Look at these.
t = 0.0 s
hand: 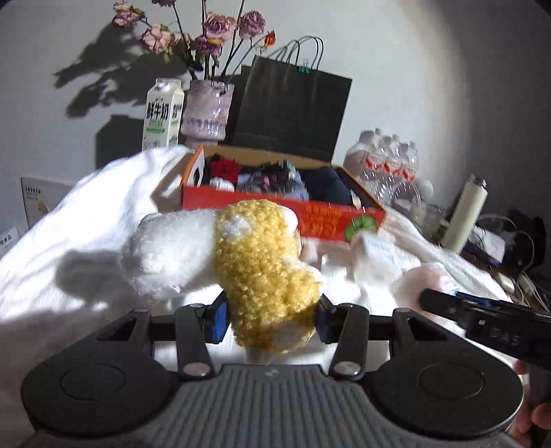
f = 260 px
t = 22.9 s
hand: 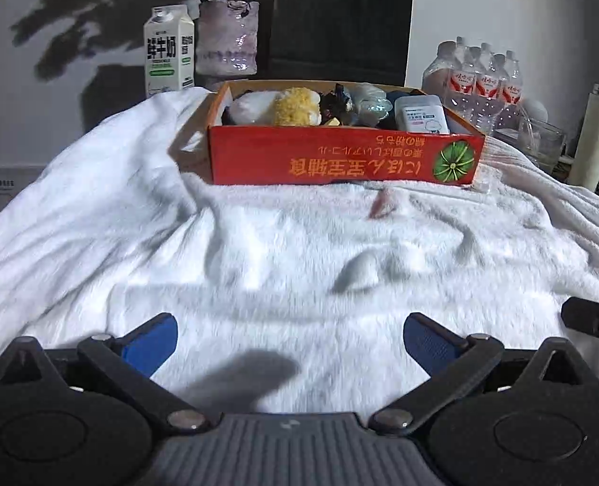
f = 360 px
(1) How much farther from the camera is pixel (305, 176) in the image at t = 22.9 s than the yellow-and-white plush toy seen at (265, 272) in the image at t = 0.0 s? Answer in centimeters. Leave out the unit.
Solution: 25.1
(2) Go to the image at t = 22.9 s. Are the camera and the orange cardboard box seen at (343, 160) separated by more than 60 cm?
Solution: Nope.
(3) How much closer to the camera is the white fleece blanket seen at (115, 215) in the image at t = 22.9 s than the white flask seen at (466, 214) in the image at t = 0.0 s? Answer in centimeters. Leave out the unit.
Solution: 19.3
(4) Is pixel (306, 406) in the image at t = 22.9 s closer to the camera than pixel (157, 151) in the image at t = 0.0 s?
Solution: Yep.
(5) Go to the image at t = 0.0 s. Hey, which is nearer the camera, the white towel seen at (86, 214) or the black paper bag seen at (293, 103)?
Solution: white towel
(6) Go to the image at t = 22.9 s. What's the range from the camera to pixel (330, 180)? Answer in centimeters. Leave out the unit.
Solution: 37.9
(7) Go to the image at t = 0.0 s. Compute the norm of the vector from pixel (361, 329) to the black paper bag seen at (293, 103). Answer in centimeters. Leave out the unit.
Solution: 57.5
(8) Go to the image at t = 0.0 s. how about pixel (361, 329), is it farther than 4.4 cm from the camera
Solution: Yep.
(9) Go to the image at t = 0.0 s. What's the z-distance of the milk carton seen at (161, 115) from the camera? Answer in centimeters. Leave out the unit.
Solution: 49.3
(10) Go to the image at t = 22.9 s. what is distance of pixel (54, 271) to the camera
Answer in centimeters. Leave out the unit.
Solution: 22.0
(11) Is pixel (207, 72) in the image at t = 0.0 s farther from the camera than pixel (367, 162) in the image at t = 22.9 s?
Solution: Yep.
